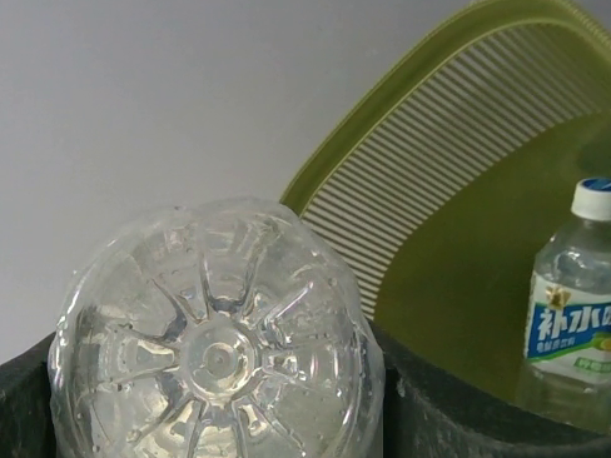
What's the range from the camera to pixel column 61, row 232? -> 49.7cm
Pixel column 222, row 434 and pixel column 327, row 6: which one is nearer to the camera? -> Pixel column 222, row 434
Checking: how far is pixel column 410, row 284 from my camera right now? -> 42.1cm
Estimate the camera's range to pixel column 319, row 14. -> 36.0cm
